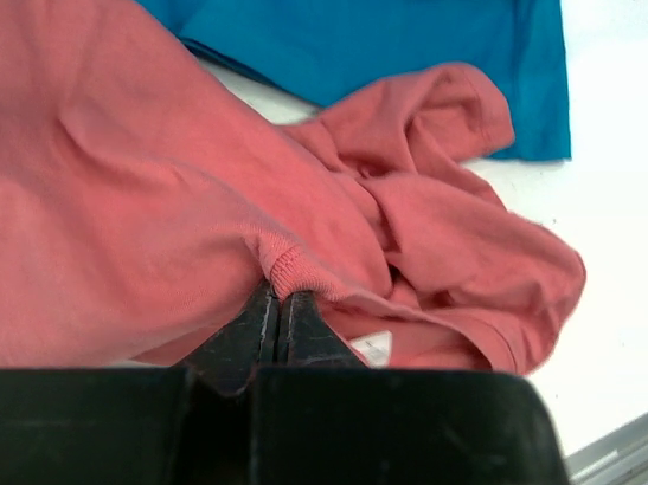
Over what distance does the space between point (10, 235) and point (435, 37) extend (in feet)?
0.908

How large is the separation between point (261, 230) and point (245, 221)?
0.033ft

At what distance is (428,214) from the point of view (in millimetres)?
255

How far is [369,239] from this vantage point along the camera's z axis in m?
0.239

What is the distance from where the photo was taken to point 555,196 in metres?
0.340

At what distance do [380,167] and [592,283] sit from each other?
0.192 meters

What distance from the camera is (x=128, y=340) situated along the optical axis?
0.590 feet

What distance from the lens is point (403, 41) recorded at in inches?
11.96

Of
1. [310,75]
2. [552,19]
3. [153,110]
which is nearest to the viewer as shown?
[153,110]

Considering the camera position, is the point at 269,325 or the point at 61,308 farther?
the point at 61,308

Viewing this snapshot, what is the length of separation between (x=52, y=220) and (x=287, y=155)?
0.357ft

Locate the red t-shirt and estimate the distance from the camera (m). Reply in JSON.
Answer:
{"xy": [113, 186], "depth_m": 0.194}

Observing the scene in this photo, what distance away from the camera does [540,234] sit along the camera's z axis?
26.2 cm

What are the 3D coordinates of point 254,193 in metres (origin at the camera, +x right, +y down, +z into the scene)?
(-0.034, -0.024, 0.223)

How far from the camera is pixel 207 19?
0.816 ft

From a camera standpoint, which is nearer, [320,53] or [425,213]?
[425,213]

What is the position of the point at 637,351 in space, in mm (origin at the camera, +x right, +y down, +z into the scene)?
(231, 81, 351)

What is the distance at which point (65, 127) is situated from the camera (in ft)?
0.658
